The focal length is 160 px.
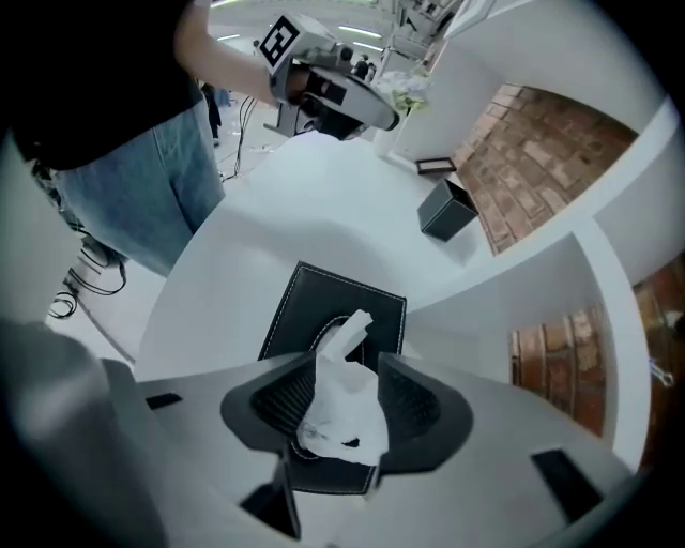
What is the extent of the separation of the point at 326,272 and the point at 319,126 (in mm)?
182

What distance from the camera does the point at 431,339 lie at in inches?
9.71

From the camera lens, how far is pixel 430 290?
308 millimetres

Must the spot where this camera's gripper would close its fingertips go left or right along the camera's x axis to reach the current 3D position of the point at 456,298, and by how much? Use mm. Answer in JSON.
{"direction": "right", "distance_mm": 111}

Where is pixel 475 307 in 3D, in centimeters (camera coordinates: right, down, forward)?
(13.9, 3.6, 14.4)

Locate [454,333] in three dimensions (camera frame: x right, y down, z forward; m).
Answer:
(0.197, 0.108, 0.252)

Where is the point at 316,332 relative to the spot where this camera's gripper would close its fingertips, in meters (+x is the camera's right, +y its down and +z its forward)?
(-0.018, -0.003, 0.026)

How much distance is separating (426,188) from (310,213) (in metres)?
0.437

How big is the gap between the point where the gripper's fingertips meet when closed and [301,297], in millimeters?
58

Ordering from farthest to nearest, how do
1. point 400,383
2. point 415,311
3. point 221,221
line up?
1. point 221,221
2. point 415,311
3. point 400,383

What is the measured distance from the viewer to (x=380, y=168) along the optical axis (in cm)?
46.8

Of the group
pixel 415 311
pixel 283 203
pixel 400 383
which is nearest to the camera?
pixel 400 383

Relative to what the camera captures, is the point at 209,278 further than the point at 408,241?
No

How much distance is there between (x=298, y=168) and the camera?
362 millimetres

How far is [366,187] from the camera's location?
39.7 centimetres

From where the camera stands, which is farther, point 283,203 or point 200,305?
point 283,203

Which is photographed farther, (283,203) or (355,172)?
(355,172)

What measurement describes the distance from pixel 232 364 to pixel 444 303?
0.268 m

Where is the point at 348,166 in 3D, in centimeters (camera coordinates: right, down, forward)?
(0.7, -31.7, 42.4)

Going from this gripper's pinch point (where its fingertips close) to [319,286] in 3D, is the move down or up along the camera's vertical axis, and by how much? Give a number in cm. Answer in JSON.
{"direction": "up", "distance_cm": 4.1}

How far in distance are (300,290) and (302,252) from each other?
139mm

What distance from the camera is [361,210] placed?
0.351m

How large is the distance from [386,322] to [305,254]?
17.8 cm

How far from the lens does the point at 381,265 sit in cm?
30.1

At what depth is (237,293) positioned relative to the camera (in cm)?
21.2

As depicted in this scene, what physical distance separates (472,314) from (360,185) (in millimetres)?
382

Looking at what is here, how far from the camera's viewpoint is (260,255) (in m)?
0.246
